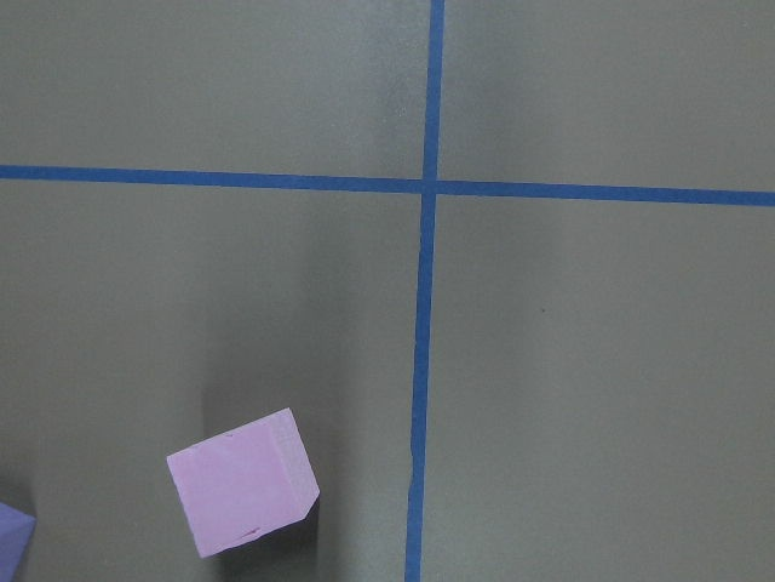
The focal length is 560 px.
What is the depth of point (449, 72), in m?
0.40
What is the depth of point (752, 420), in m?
0.37
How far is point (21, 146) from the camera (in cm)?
40.4
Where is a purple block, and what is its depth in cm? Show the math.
Location: (246, 484)
Endpoints: (226, 433), (264, 534)
Size in pixels = sqrt((264 - 226)**2 + (534 - 433)**2) = 108 px
True size ~ 6.0 cm
Distance = focal length * true size / size in pixels = 560 * 6.0 / 108 = 31.1 cm
